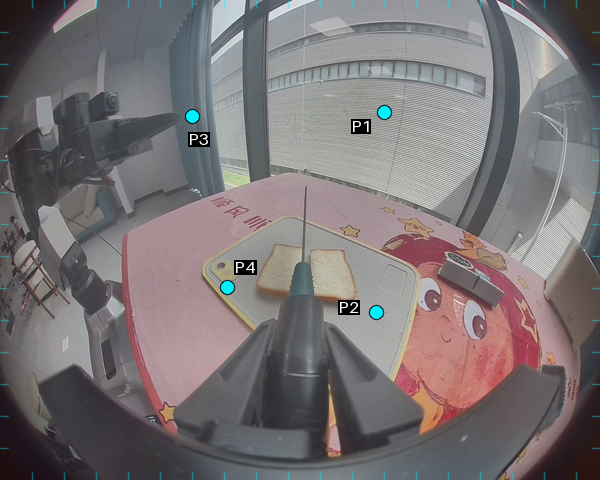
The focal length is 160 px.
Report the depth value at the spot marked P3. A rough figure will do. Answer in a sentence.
I'd estimate 1.25m.
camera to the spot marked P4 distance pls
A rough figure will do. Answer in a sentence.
The camera is 0.18m from the spot marked P4.
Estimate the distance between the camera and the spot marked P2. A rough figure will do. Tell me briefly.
Roughly 0.16m.
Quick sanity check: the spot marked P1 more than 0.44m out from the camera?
Yes
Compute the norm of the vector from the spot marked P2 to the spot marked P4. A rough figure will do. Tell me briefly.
Roughly 0.17m.
